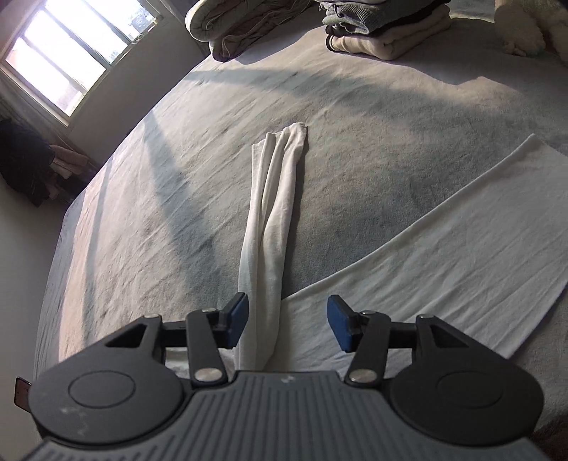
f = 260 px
camera to the spot at (x=127, y=245) distance pls
Reply in plain English. The spot at (x=127, y=245) has a depth from the camera of 0.464 metres.
Which one is farther, camera-wise: the spot at (x=370, y=110) or the spot at (x=494, y=144)? Reply in plain English. Between the spot at (x=370, y=110) and the spot at (x=494, y=144), the greater distance from the camera belongs to the spot at (x=370, y=110).
depth of the spot at (x=439, y=273)
Reply in plain English. The picture puts the spot at (x=439, y=273) at a depth of 0.158 metres.
Does the spot at (x=203, y=308) fall at a range of less than 0.1 metres from the camera? No.
Which would the camera see as farther away: the spot at (x=464, y=55) or the spot at (x=131, y=126)? Reply in plain English. Of the pair the spot at (x=464, y=55) and the spot at (x=131, y=126), the one farther out is the spot at (x=131, y=126).
What distance is there between the spot at (x=494, y=144) and the spot at (x=203, y=308)? Reply in plain English. The spot at (x=494, y=144) and the spot at (x=203, y=308) are 0.335 metres apart.
